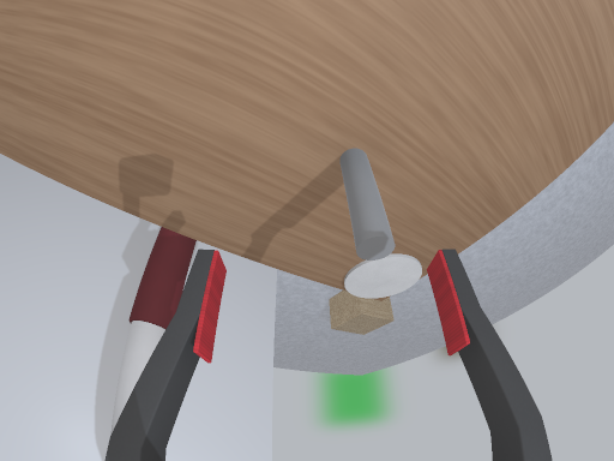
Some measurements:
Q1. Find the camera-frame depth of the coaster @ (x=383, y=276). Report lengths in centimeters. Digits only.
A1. 30.3

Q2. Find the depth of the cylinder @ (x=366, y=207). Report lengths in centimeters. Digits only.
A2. 14.1

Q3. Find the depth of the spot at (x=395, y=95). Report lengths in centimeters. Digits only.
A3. 14.8

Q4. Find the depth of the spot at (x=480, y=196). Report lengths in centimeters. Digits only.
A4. 21.3

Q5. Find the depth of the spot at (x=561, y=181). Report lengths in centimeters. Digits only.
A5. 127.9

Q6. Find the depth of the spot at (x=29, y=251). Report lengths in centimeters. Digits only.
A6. 35.5

